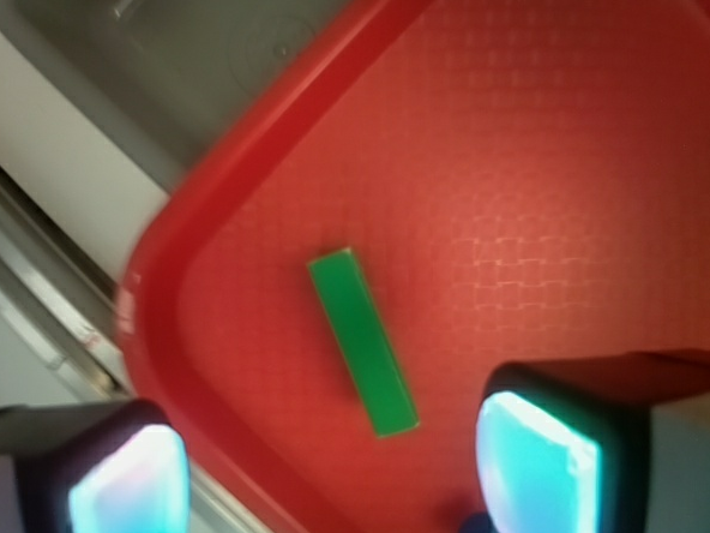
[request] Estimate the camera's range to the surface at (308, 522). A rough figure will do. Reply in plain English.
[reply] The surface at (308, 522) sits about 154 millimeters away.
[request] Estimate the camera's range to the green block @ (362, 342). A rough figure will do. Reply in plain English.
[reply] The green block @ (362, 342) sits about 138 millimeters away.
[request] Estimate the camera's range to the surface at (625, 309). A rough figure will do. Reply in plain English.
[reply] The surface at (625, 309) sits about 161 millimeters away.
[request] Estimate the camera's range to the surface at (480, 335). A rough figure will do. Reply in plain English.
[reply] The surface at (480, 335) sits about 161 millimeters away.
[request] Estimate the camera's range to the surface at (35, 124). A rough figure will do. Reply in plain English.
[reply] The surface at (35, 124) sits about 171 millimeters away.
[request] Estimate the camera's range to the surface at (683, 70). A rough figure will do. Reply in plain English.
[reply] The surface at (683, 70) sits about 155 millimeters away.
